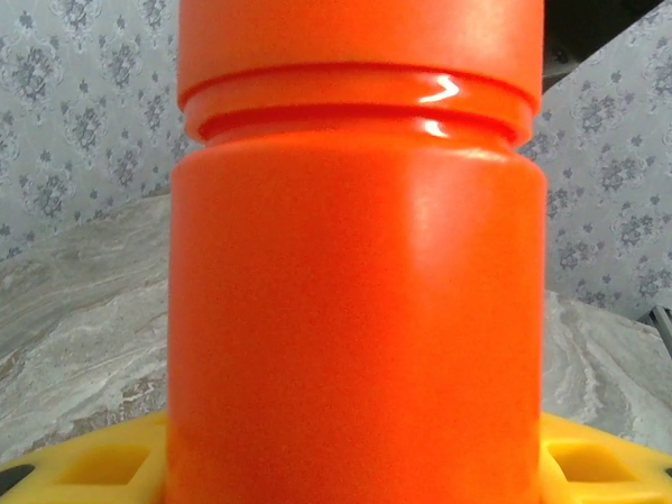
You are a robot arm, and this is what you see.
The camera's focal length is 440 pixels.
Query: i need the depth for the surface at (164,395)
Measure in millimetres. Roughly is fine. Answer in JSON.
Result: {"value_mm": 340}
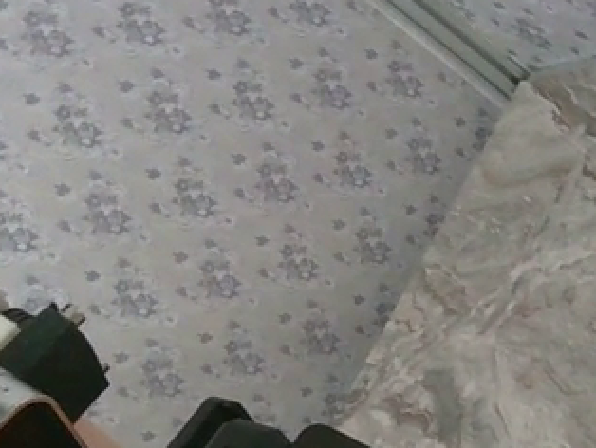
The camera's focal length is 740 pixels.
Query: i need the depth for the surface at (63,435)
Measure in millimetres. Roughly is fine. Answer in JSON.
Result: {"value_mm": 133}
